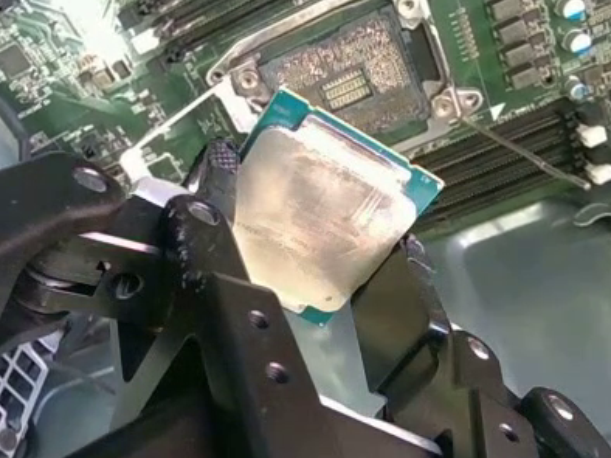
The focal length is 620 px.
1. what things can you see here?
a cpu, black gripper fingers, a green motherboard, an open socket, memory slots
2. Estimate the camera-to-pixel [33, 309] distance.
Close to 9.5 centimeters.
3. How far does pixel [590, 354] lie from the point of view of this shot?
Pixel [590, 354] sits about 22.9 centimeters away.
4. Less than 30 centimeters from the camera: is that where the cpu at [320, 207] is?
yes
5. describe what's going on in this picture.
a black gripper is holding a square processor with a silvery metal top above a green motherboard. behind it there's an open cpu socket with its metal frame and levers, along with dark memory slots. the board sits in a grey metal case.
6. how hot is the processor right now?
can't tell from a photo
